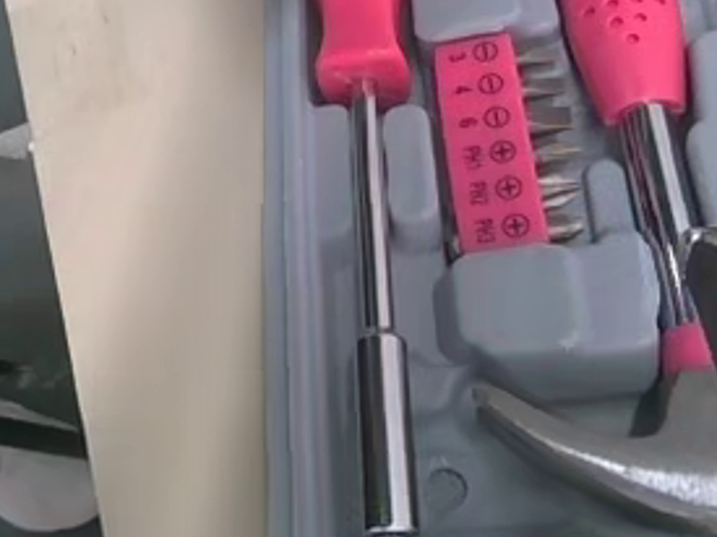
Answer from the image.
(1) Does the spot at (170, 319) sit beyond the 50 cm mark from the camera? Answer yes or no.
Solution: no
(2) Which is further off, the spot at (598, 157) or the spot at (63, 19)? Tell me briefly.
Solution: The spot at (63, 19) is further away.
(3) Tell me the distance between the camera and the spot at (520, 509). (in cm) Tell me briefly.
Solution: I'd say 17.8 cm.
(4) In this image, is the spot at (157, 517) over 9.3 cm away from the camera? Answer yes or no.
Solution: yes
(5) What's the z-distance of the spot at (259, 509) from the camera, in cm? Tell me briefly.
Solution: Looks like 19.4 cm.
